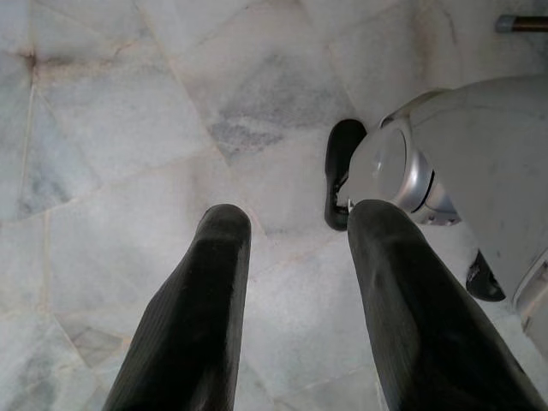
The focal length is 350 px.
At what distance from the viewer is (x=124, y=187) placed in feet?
2.05

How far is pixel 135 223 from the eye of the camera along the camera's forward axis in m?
0.64

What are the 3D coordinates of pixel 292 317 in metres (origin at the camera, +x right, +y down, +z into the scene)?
(0.029, 0.211, 0.645)

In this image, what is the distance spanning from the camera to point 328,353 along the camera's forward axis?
652mm

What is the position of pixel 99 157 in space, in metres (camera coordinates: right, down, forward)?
(-0.316, -0.081, 0.620)

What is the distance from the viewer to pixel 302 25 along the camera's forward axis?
0.57 m

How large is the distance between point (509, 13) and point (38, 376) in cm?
107.0

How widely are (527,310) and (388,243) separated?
0.333 ft

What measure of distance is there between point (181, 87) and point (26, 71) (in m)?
0.28

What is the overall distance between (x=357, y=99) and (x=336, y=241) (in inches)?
9.74

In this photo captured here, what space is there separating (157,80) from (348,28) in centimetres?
33.2

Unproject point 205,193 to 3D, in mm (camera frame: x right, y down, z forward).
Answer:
(-127, -19, 620)

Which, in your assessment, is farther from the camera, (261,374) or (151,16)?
(261,374)

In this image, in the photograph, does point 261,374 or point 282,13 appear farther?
point 261,374

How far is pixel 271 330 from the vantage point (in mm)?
650

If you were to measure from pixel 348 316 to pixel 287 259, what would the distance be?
6.11 inches

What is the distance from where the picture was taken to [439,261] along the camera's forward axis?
0.237 feet

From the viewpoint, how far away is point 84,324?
0.67 m

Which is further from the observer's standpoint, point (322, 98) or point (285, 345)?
point (285, 345)

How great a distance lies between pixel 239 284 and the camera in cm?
7.1

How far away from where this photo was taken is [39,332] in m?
0.67
